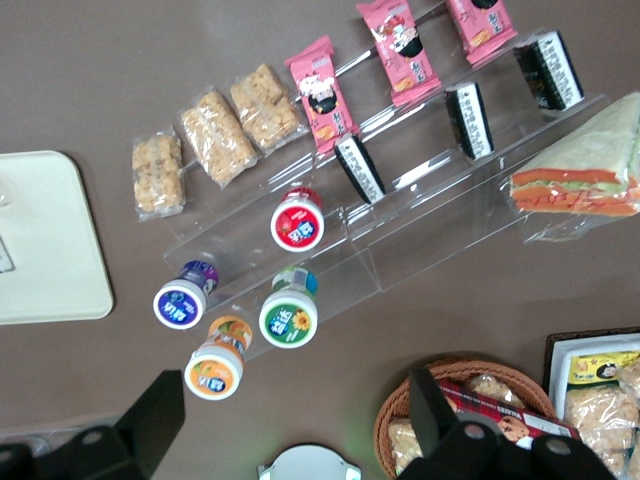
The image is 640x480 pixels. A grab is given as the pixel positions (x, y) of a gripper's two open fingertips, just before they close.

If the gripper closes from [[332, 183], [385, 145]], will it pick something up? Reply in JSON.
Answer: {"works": true}

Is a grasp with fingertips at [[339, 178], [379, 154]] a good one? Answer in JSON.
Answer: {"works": true}

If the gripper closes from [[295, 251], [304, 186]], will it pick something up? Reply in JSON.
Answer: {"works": false, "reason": "blocked"}

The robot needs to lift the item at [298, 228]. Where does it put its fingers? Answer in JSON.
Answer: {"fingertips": [[267, 209], [332, 229]]}

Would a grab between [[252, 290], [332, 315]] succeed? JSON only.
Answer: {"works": true}

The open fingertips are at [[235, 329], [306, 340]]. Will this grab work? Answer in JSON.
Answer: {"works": false, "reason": "slips"}

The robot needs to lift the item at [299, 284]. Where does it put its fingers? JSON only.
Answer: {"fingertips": [[254, 300], [327, 315]]}

